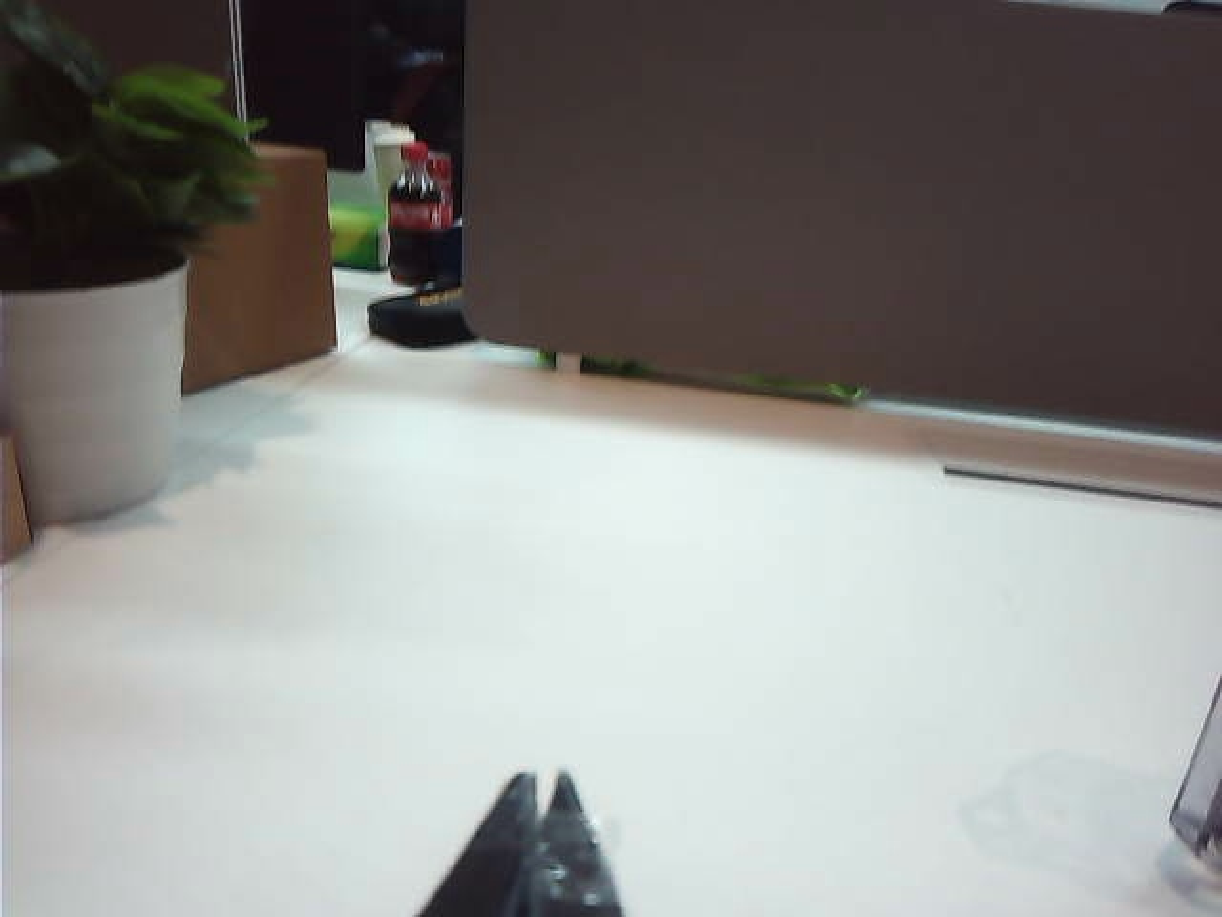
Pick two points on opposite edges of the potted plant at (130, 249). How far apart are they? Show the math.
True size ≈ 24.0 cm
Endpoints: (130, 71), (130, 503)
Size in the image = 503 − 71 = 432 px
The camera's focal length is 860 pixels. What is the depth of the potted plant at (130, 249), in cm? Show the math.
Distance from the camera = focal length × true size ÷ size in the image = 860 × 24.0 ÷ 432 = 47.8 cm
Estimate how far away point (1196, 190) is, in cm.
69.0
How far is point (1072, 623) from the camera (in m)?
0.49
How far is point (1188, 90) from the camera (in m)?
0.67
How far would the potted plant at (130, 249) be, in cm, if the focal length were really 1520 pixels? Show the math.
Distance from the camera = focal length × true size ÷ size in the image = 1520 × 24.0 ÷ 432 = 84.4 cm
